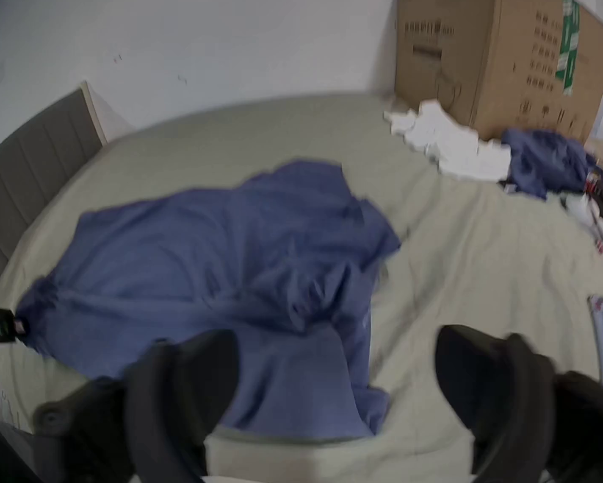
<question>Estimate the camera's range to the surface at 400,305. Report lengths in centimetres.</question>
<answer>The depth is 23.0 centimeters.</answer>
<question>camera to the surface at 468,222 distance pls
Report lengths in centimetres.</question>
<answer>Roughly 28.8 centimeters.</answer>
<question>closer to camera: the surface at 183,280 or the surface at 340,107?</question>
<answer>The surface at 183,280 is closer.</answer>
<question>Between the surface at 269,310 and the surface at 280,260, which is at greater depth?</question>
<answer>The surface at 280,260 is deeper.</answer>
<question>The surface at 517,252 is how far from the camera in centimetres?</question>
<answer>It's about 23.7 centimeters away.</answer>
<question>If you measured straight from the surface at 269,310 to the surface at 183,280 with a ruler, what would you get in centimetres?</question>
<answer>My estimate is 12.4 centimeters.</answer>
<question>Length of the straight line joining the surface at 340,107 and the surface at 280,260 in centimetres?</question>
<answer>It comes to 61.6 centimeters.</answer>
